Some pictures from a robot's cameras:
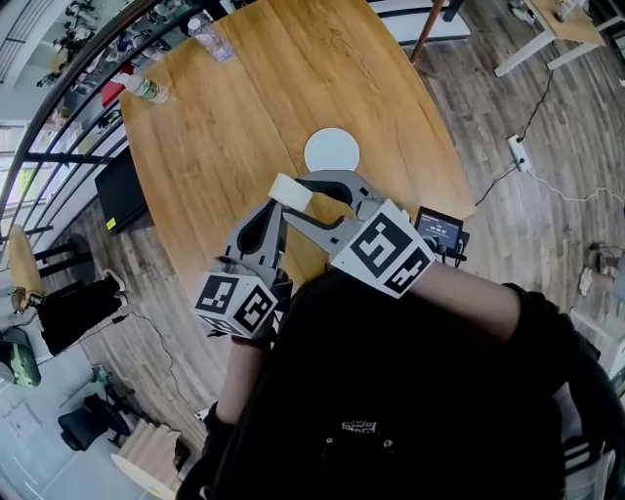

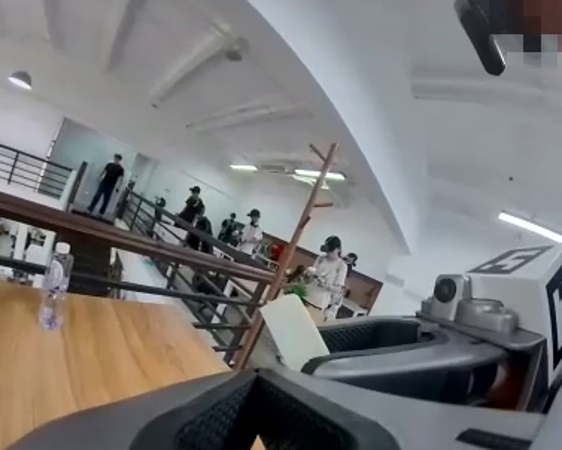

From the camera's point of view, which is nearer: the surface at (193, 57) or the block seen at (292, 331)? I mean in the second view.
block seen at (292, 331)

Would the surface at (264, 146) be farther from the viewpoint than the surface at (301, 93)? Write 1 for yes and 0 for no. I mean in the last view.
1

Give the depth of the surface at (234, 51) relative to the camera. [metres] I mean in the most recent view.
2.06

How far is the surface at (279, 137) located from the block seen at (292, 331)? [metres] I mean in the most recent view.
4.86

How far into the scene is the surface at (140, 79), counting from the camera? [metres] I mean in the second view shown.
3.97

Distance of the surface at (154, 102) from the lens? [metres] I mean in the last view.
4.42

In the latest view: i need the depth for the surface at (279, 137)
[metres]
4.59

